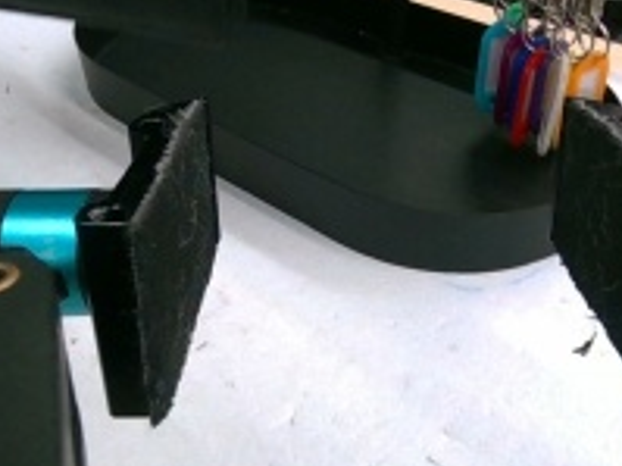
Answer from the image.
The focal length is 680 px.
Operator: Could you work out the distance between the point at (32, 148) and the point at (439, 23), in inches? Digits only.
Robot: 8.6
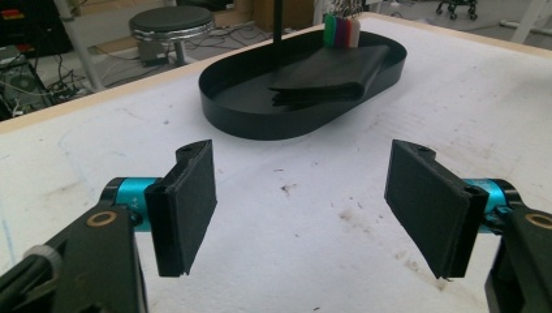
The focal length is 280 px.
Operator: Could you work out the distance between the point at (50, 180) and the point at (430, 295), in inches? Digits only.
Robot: 11.5
